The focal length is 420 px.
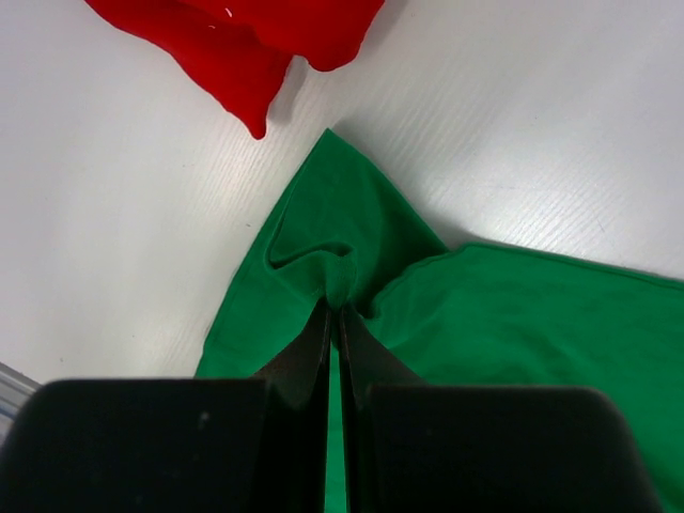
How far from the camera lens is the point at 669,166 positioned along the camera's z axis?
0.210 metres

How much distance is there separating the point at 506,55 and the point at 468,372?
0.195 metres

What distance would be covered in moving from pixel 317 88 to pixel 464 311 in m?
0.159

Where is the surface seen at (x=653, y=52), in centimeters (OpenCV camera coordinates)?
(14.2, -9.4, 18.9)

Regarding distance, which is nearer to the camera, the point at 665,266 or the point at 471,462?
the point at 471,462

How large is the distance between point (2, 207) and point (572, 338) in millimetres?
413

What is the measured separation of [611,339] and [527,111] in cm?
15.0

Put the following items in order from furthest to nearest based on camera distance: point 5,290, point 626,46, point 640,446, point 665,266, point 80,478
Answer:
point 5,290
point 640,446
point 665,266
point 626,46
point 80,478

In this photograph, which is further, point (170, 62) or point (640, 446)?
point (640, 446)

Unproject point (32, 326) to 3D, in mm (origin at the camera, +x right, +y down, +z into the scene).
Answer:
(-278, 61, 372)

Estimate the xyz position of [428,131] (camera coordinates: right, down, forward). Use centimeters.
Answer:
(4.6, -6.8, 22.6)

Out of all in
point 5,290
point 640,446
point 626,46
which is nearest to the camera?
point 626,46

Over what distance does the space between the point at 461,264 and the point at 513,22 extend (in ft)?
0.417

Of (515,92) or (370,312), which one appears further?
(370,312)

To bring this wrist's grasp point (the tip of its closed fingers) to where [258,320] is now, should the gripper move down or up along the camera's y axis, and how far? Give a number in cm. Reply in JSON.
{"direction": "down", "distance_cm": 2.7}

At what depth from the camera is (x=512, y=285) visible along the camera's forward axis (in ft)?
0.825

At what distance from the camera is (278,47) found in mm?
191

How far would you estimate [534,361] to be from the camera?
0.272 m

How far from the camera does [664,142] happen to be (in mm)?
205

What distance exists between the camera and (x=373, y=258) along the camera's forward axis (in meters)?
0.254

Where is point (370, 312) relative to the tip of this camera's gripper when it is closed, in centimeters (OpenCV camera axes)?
(2.1, 1.6, 12.1)

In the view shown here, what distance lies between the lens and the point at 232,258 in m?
0.292

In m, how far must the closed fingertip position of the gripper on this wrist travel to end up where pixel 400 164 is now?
0.119

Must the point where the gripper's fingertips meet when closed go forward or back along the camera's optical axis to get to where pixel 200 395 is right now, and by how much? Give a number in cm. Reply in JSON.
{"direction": "back", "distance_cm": 11.6}

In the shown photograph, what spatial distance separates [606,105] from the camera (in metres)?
0.203

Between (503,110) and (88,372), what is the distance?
40.6 centimetres

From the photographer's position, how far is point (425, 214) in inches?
9.77
